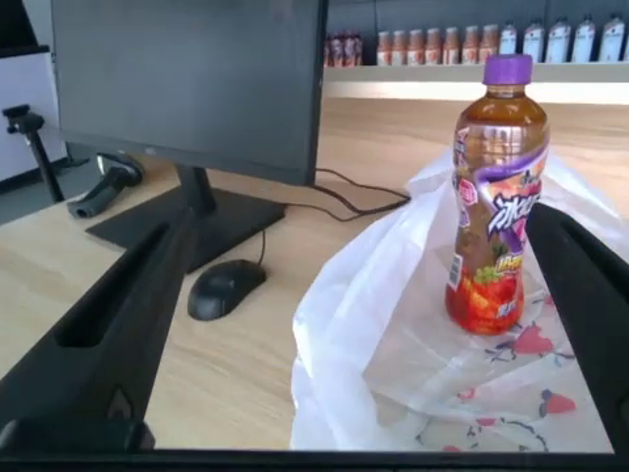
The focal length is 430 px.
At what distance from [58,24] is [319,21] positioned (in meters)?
0.464

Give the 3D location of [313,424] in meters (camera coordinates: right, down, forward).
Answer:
(0.000, 0.111, 0.255)

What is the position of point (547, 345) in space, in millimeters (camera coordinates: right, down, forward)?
(183, 86, 331)

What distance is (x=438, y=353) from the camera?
1.101 ft

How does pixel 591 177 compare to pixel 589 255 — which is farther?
pixel 591 177

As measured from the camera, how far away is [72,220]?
669 mm

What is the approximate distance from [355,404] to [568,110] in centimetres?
40.4

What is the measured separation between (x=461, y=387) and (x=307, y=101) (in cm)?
26.4

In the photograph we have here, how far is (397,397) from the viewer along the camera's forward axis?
0.298 meters

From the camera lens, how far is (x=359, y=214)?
1.888 ft

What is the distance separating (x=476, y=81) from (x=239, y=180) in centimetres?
41.4

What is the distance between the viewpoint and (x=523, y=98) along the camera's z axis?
0.275 meters

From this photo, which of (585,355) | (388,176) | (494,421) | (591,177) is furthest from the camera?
(388,176)

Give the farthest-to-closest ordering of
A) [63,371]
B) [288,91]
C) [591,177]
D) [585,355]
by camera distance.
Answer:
[591,177]
[288,91]
[585,355]
[63,371]

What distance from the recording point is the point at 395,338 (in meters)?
0.345

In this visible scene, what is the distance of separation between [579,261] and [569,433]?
0.228m

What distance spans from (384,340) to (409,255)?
7.4cm

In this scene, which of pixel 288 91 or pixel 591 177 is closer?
pixel 288 91

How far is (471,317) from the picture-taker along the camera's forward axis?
0.343 metres

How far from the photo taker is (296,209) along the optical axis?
60.7cm

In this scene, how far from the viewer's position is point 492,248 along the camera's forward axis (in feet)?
1.016

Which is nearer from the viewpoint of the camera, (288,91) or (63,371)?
(63,371)

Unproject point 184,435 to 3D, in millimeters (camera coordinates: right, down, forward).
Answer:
(-89, 137, 300)
